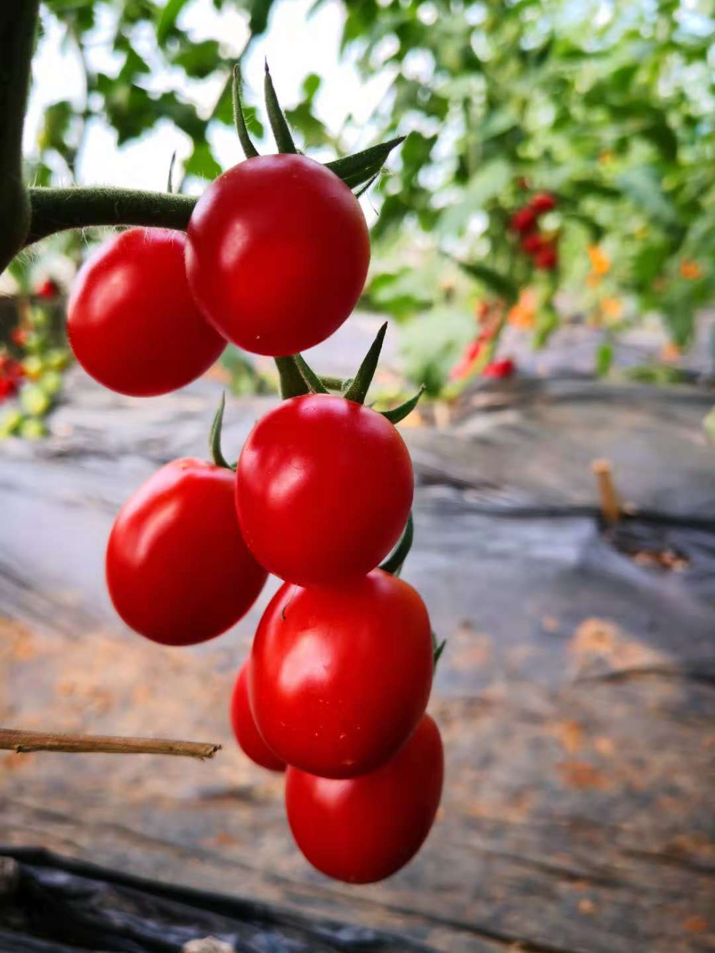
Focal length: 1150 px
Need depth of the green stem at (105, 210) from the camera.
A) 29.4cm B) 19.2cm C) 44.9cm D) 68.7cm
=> B)
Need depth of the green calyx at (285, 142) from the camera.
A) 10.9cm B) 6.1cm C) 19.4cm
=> C)
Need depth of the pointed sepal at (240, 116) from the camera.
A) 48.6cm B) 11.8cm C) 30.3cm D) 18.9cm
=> D)
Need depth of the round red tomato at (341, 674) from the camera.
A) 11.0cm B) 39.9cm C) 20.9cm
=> C)
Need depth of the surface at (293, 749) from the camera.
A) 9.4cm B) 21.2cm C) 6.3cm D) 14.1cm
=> B)
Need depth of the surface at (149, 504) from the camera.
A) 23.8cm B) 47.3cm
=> A)
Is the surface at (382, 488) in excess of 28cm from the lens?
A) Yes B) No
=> B)
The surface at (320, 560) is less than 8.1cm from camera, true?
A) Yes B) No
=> B)
